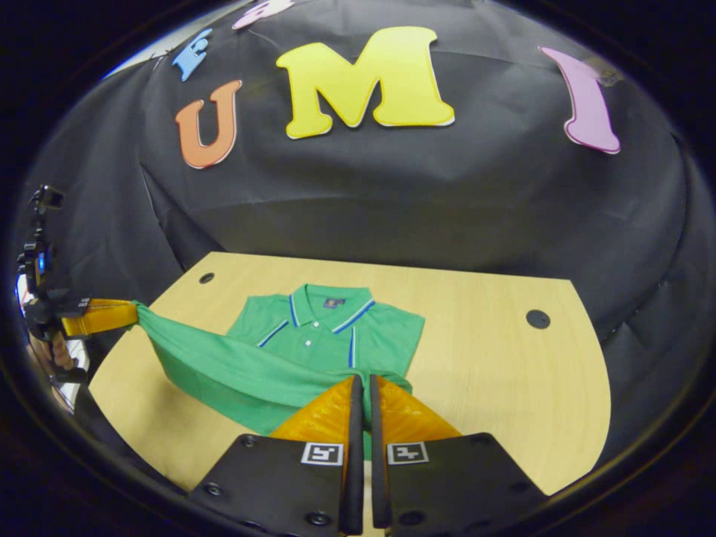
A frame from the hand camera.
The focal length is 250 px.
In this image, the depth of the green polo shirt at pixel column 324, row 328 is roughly 16.6 inches.
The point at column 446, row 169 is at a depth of 15.0 inches.
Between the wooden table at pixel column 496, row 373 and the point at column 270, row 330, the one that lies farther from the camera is the point at column 270, row 330.
